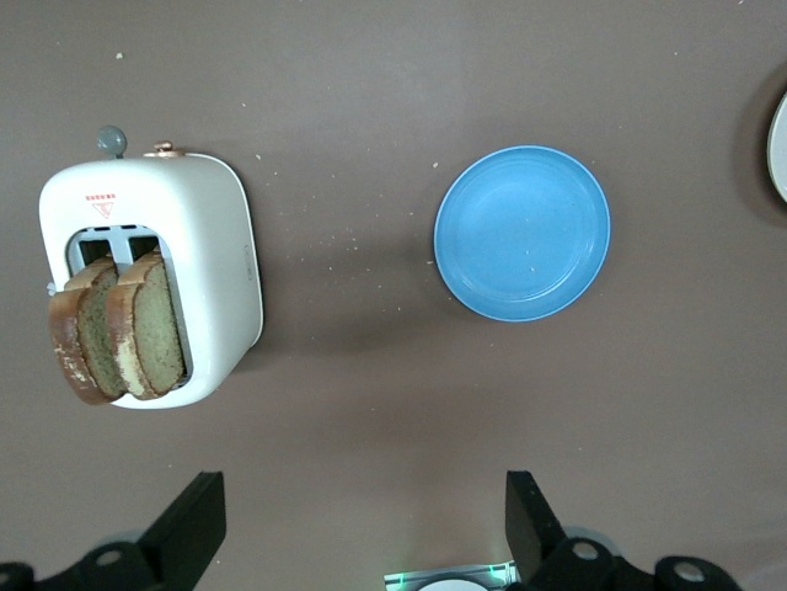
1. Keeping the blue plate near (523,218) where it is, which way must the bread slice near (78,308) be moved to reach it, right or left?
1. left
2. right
2
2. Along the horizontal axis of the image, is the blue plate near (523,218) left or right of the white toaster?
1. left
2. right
2
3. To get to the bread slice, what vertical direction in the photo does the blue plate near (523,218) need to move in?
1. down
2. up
1
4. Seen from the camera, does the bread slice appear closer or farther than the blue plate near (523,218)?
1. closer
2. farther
1
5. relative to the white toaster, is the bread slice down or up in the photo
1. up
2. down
2
